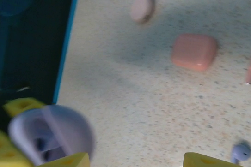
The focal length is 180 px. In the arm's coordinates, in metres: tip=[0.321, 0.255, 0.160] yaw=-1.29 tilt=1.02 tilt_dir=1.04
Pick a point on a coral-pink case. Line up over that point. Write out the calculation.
Coral-pink case: at (194, 52)
Spot straight below the gripper: (238, 145)
Error right in the image ≈ -0.032 m
Error up in the image ≈ 0.110 m
Image right, in the arm's axes = (cos(yaw), sin(yaw)) = (cos(-1.29), sin(-1.29)) = (0.277, -0.961)
Image up, in the arm's axes = (-sin(yaw), cos(yaw)) = (0.961, 0.277)
Move = error right · image right + error up · image up = -0.032 · (0.277, -0.961) + 0.110 · (0.961, 0.277) = (0.097, 0.061) m
New position = tip + move = (0.321, 0.255) + (0.097, 0.061) = (0.418, 0.316) m
Distance to move = √(0.097² + 0.061²) = 0.115 m
Already lined up (within 0.02 m)? 0.115 ≥ 0.02, so no
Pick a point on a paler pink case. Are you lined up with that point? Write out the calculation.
Paler pink case: at (142, 8)
Spot straight below the gripper: (238, 145)
Error right in the image ≈ -0.120 m
Error up in the image ≈ 0.222 m
Image right, in the arm's axes = (cos(yaw), sin(yaw)) = (cos(-1.29), sin(-1.29)) = (0.277, -0.961)
Image up, in the arm's axes = (-sin(yaw), cos(yaw)) = (0.961, 0.277)
Move = error right · image right + error up · image up = -0.120 · (0.277, -0.961) + 0.222 · (0.961, 0.277) = (0.180, 0.177) m
New position = tip + move = (0.321, 0.255) + (0.180, 0.177) = (0.501, 0.432) m
Distance to move = √(0.180² + 0.177²) = 0.252 m
Lined up (within 0.02 m)? 0.252 ≥ 0.02, so no
